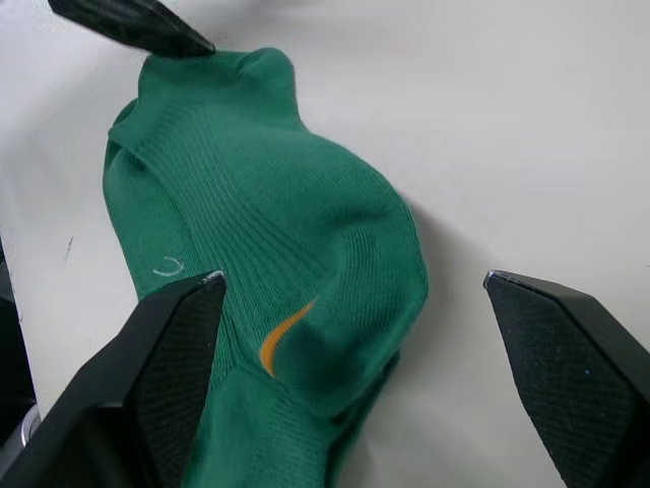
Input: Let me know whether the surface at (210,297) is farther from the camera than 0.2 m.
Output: no
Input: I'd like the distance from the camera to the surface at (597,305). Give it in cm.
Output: 7.3
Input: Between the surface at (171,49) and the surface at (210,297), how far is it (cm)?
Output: 17.8
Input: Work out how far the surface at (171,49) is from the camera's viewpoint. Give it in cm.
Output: 21.3
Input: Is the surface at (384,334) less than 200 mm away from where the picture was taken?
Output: yes
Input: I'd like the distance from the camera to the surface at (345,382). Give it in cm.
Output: 11.0
